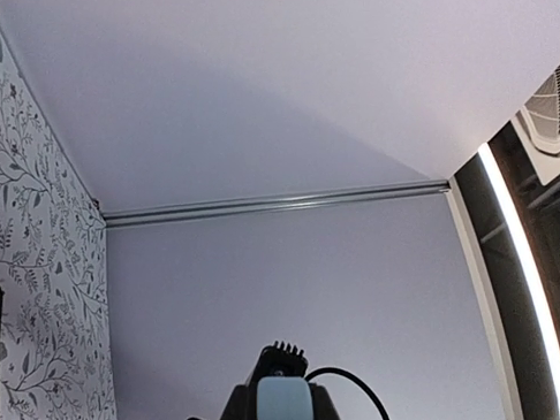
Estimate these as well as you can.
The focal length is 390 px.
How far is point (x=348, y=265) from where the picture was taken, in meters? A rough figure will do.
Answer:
0.96 m or so.
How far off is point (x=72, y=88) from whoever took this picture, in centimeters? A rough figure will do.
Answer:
It's 51 cm away.
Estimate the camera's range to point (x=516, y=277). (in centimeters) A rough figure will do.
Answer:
Depth: 252 cm.
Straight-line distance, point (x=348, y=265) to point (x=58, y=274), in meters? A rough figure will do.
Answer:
About 0.67 m.
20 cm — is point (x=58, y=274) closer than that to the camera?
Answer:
No
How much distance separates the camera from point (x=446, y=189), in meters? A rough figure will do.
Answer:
It's 1.10 m away.
